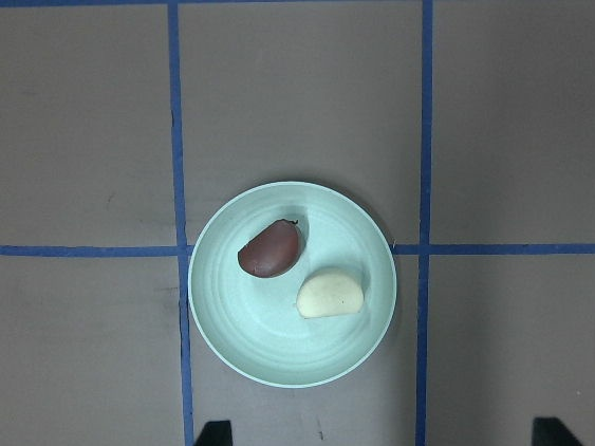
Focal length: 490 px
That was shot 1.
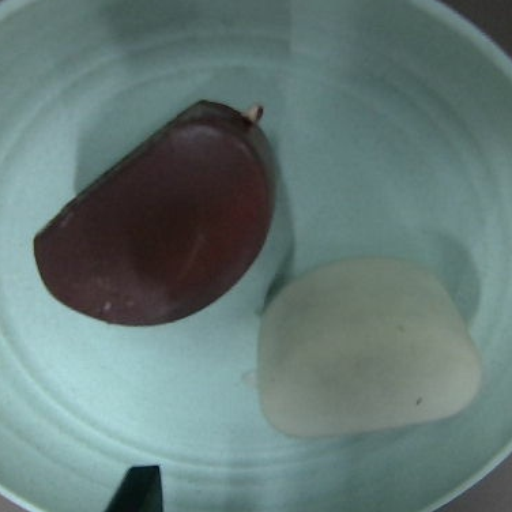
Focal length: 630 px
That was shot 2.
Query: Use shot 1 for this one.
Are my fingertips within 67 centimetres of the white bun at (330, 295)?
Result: yep
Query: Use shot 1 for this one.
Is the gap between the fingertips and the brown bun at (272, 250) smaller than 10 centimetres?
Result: nope
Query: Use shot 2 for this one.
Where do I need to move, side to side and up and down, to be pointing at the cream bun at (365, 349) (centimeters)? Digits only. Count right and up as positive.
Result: 0.4, 3.2
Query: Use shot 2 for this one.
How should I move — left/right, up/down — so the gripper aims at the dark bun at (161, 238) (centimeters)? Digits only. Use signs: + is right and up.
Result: -4.4, 6.2
